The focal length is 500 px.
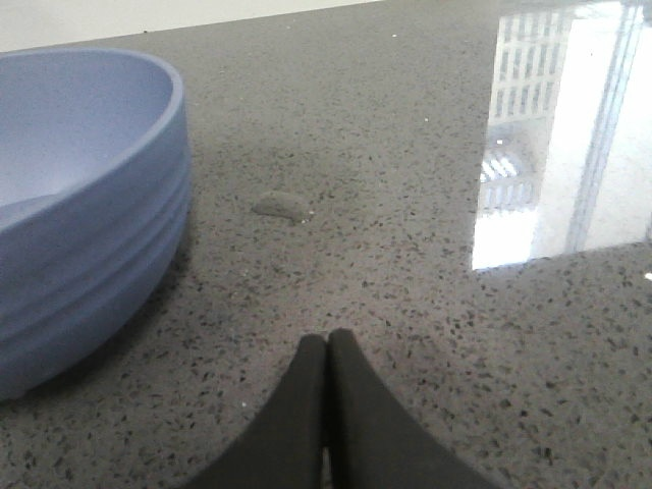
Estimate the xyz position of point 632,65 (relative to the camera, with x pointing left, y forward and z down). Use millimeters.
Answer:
(-195, 325, -109)

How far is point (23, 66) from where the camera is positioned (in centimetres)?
21.1

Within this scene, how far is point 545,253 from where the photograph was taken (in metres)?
0.188

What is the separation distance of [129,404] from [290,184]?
0.415ft

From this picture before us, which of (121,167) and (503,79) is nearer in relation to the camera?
(121,167)

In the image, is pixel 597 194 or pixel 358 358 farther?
pixel 597 194

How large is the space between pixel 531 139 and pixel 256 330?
17.7cm

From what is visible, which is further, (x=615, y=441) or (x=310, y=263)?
(x=310, y=263)

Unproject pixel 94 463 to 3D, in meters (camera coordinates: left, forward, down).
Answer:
(0.064, 0.137, 0.062)

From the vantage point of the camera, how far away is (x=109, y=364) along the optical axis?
0.164 m

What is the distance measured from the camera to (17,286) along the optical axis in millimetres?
110

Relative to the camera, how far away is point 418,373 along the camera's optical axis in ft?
0.494

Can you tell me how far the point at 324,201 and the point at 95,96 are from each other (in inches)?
4.31

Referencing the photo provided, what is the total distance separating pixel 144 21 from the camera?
1.629 ft

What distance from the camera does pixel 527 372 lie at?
0.148m

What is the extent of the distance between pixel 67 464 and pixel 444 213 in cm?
16.0

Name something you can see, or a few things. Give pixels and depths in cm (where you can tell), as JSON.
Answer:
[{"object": "water drop", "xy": [282, 206]}, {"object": "light blue ribbed bowl", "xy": [70, 204], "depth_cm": 10.6}]

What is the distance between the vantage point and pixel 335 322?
17.0cm
